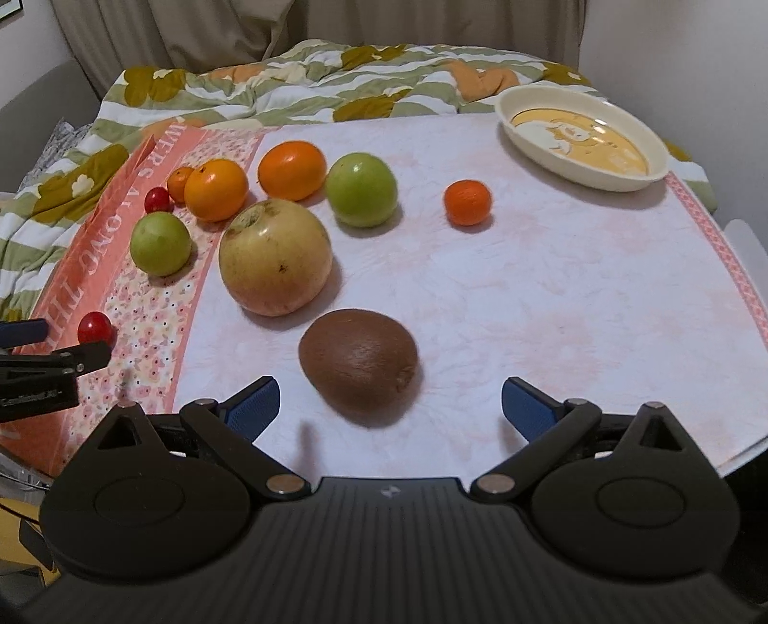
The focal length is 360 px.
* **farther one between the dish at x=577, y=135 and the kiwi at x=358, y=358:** The dish.
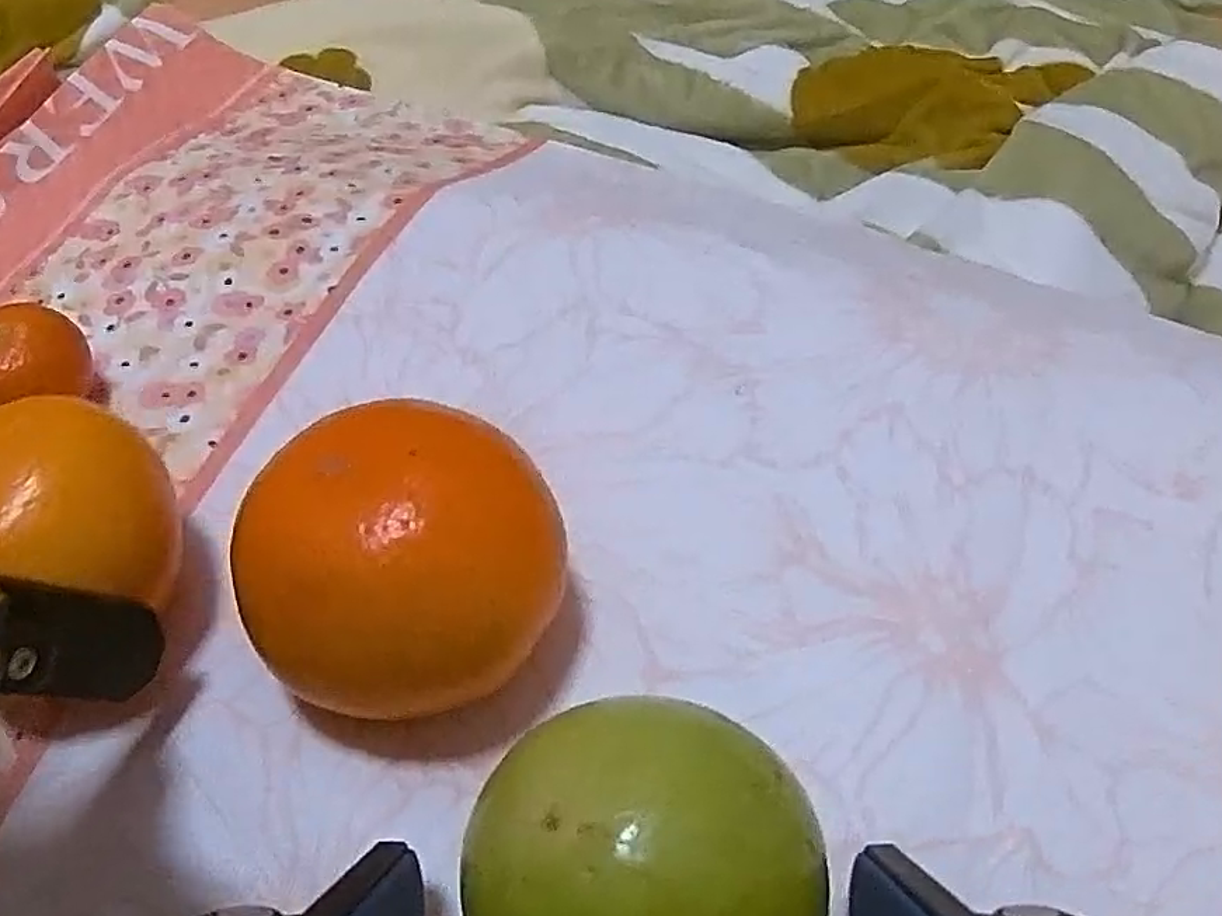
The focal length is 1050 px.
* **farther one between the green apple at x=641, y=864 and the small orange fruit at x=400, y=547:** The small orange fruit.
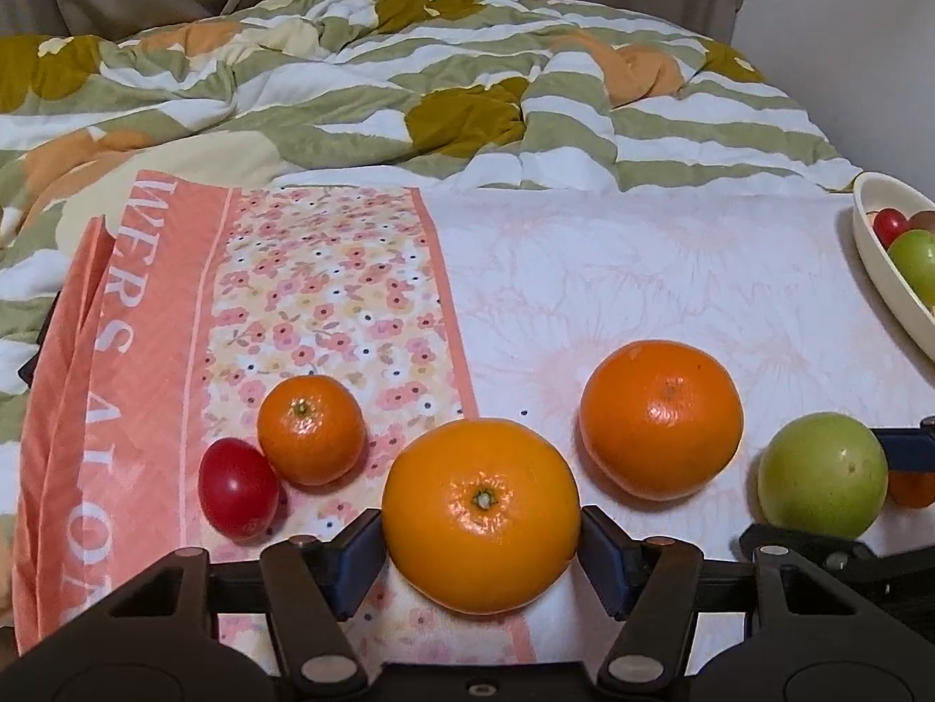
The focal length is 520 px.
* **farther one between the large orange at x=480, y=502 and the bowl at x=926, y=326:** The bowl.
